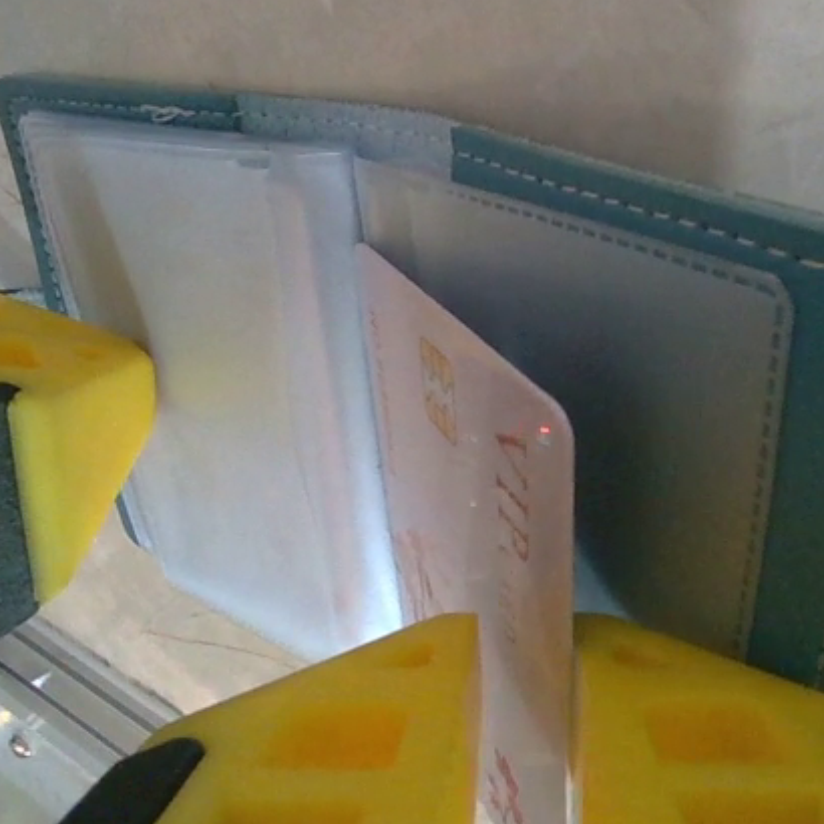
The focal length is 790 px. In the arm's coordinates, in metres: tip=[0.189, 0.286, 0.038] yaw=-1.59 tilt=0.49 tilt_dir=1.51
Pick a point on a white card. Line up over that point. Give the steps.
White card: at (475, 443)
Where the gripper would land: (521, 654)
Offset right in the picture ≈ -0.008 m
Offset up in the picture ≈ 0.024 m
Picture right, in the arm's axes = (cos(yaw), sin(yaw)) = (cos(-1.59), sin(-1.59)) = (-0.019, -1.000)
Picture up, in the arm's axes = (-sin(yaw), cos(yaw)) = (1.000, -0.019)
Move = offset right × picture right + offset up × picture up = -0.008 × (-0.019, -1.000) + 0.024 × (1.000, -0.019) = (0.024, 0.008) m
New position = tip + move = (0.189, 0.286) + (0.024, 0.008) = (0.213, 0.294) m
Length of the move = √(0.024² + 0.008²) = 0.025 m
Already lined up (within 0.02 m)? 0.025 ≥ 0.02, so no
